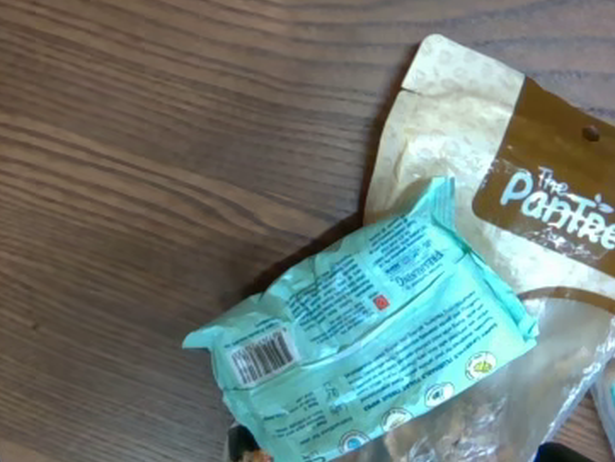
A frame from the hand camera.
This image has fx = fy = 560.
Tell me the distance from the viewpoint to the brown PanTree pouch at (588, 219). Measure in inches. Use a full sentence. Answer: The distance between the lens and the brown PanTree pouch at (588, 219) is 8.1 in.
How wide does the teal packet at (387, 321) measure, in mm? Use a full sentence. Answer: The physical width of the teal packet at (387, 321) comes out to 73 mm.
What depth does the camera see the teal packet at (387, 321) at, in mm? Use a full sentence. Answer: Relative to the camera, the teal packet at (387, 321) sits at a depth of 215 mm.
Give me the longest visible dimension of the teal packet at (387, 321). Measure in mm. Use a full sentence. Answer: From one end to the other, the teal packet at (387, 321) is roughly 116 mm.
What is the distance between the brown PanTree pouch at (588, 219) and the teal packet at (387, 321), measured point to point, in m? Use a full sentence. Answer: Going straight from the brown PanTree pouch at (588, 219) to the teal packet at (387, 321) covers 0.084 m.
